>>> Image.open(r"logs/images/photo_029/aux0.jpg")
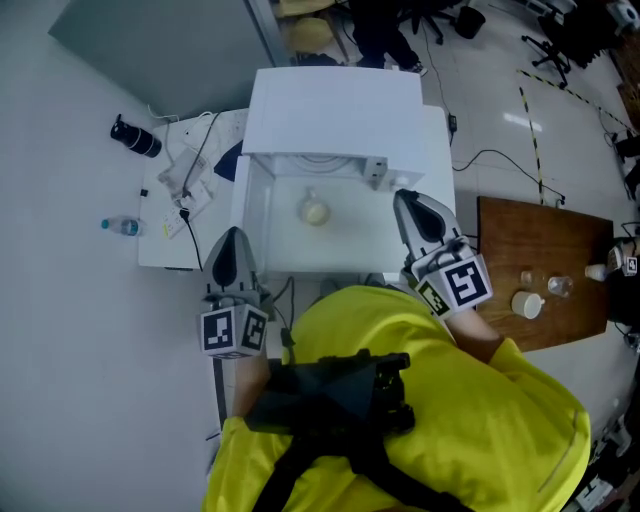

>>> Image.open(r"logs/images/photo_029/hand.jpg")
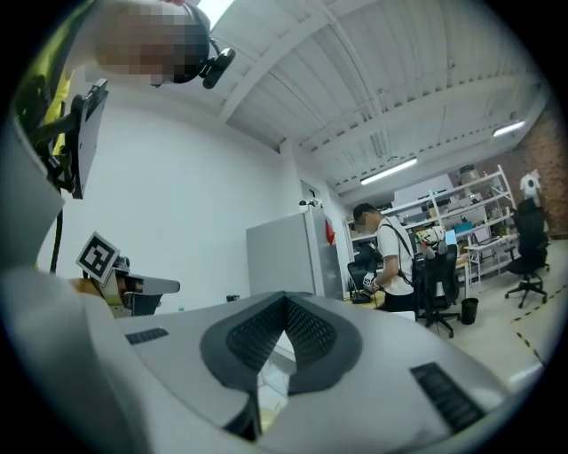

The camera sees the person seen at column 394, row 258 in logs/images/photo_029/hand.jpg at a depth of 0.775 m.
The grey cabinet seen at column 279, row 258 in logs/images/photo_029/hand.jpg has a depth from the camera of 0.816 m.
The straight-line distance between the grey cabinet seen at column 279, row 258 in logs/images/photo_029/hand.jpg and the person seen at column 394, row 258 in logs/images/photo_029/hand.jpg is 0.806 m.
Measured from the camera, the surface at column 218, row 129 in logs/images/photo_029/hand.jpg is 1.178 m away.
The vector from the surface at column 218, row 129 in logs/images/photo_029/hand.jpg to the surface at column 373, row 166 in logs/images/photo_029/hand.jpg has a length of 3.172 m.
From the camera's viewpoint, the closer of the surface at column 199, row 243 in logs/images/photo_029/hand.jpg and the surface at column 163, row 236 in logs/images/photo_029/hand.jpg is the surface at column 163, row 236 in logs/images/photo_029/hand.jpg.
